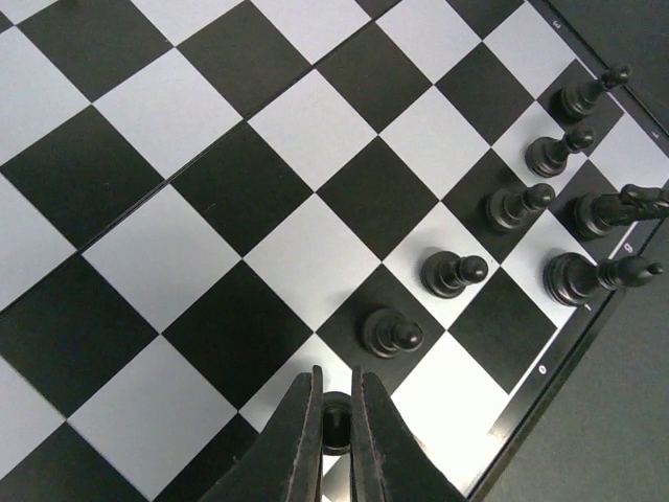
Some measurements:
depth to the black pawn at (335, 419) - 100 millimetres.
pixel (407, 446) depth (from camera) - 60 millimetres.
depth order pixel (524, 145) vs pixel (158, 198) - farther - Pixel (524, 145).
